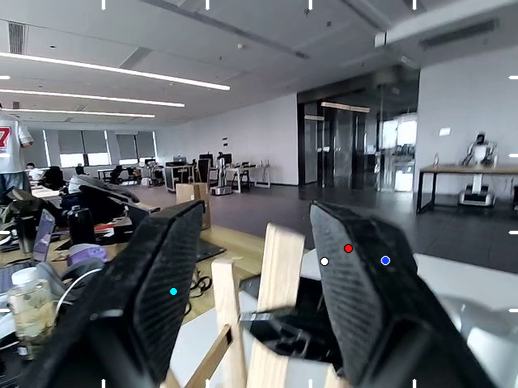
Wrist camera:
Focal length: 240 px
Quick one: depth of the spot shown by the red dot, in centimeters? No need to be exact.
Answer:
7 centimeters
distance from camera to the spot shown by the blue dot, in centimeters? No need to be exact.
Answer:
6 centimeters
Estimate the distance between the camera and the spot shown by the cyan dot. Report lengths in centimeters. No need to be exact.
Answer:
7 centimeters
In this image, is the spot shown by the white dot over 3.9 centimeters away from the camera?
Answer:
Yep
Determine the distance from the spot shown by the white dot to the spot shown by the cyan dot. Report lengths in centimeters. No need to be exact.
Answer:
5 centimeters
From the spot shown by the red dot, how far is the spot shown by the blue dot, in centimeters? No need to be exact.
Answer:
1 centimeter
